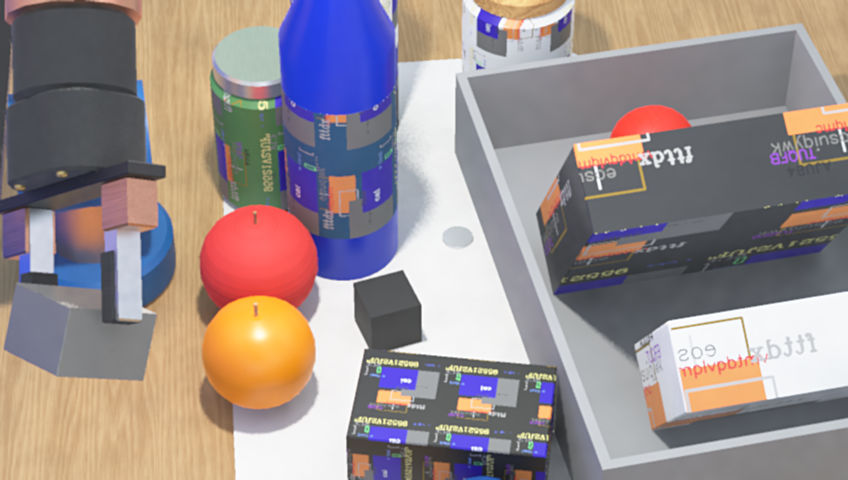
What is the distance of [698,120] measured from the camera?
1.66m

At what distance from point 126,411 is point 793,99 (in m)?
0.55

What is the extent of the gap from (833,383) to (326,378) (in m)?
0.33

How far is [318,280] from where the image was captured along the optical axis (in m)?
1.54

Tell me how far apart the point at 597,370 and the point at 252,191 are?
0.28m

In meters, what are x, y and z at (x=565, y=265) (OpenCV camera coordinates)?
(0.094, 0.017, 1.472)

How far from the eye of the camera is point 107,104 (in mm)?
998

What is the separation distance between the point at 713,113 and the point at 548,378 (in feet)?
1.16

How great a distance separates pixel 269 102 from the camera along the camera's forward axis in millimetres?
1516

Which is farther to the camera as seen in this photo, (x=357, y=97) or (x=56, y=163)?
(x=357, y=97)

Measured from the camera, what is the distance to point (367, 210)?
1500 mm

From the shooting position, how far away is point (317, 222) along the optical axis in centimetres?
150.6

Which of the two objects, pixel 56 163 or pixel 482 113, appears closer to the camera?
pixel 56 163

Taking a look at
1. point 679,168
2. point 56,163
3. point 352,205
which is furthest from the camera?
point 352,205

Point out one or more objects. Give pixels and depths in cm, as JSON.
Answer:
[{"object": "coin", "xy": [457, 237], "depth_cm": 156.8}]

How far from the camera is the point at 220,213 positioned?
1594mm

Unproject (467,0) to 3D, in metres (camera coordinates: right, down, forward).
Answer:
(0.032, -0.174, 1.618)

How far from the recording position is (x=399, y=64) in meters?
1.71
